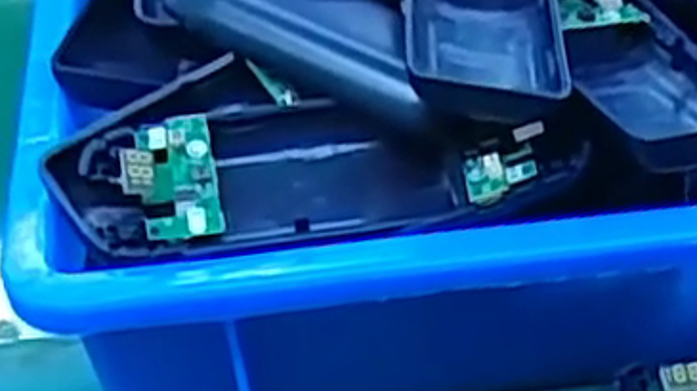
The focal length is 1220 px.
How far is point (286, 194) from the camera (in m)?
0.34
